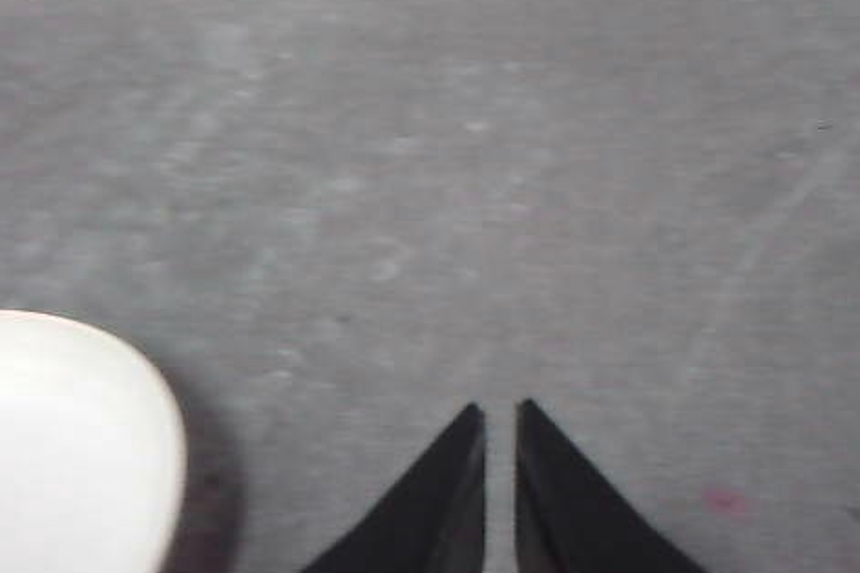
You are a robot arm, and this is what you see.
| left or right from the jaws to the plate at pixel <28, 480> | Left |
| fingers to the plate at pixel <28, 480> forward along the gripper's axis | 4.4 inches |
